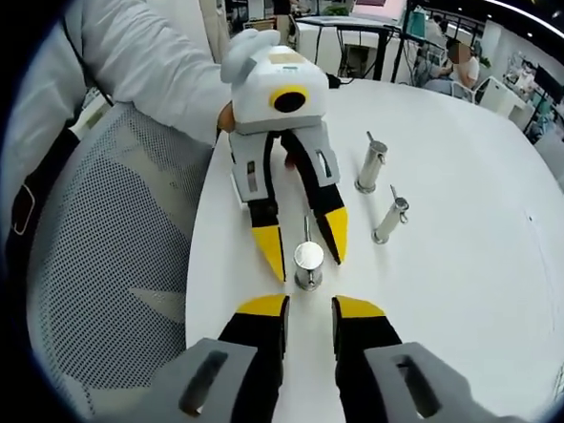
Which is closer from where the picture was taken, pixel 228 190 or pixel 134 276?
pixel 134 276

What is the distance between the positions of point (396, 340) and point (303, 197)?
0.611ft

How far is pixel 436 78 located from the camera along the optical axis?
3.995 feet

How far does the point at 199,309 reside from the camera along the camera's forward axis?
170 millimetres

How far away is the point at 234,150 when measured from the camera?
16.1 cm

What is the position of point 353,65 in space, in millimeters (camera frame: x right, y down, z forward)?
(857, -1856, 1950)

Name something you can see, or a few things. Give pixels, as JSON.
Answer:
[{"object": "white sleeve", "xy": [146, 66]}]

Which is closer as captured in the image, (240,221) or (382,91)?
(240,221)

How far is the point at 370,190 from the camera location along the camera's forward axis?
225 millimetres

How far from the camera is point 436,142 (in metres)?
0.28

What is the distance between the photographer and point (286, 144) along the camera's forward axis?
7.21 inches

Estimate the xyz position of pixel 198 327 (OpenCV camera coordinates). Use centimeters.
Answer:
(-8.4, 11.0, 16.1)

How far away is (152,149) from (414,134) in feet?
1.37

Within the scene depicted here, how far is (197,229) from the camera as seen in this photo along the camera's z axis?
22.0 cm

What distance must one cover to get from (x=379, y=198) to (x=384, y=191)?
14 mm

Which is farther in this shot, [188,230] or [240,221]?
[188,230]

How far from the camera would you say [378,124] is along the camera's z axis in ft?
1.00

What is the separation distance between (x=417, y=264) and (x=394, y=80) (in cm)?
195.6
